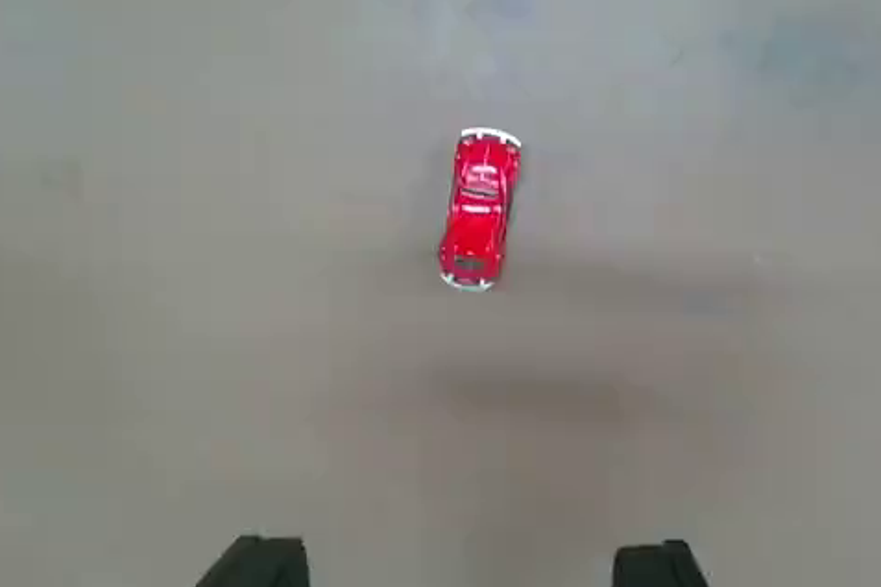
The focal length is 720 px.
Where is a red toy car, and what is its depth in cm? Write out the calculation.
Location: (488, 159)
Endpoints: (465, 288), (492, 130)
Size in pixels = sqrt((492 - 465)^2 + (288 - 130)^2) = 160 px
True size ≈ 11.5 cm
Distance from the camera = focal length * true size / size in pixels = 720 * 11.5 / 160 = 51.8 cm
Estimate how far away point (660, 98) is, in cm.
50.0
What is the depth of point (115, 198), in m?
0.536
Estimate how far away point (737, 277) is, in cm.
53.2
